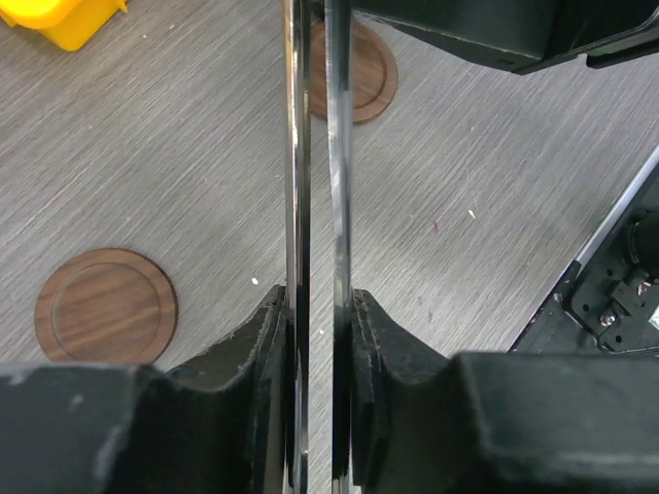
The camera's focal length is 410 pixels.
Question: Point (629, 18) is how far from point (213, 261)? Measure in centimeters.
Answer: 25.9

Question: Point (429, 69) is how far from point (118, 279)? Measure in centimeters.
Answer: 29.8

Question: Point (429, 69) is how far from the camera? Measure in centimeters.
Answer: 34.6

